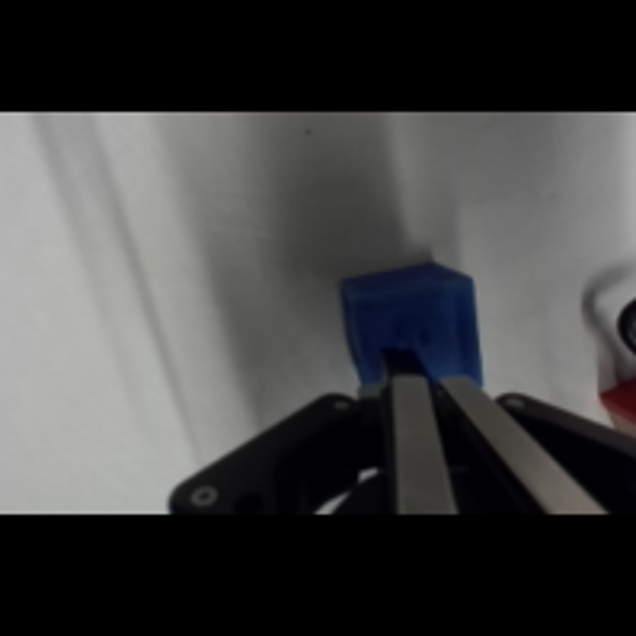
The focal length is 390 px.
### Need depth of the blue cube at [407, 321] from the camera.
I'd say 172 mm.

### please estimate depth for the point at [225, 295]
It's 217 mm away.

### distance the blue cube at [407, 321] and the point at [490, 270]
About 77 mm.

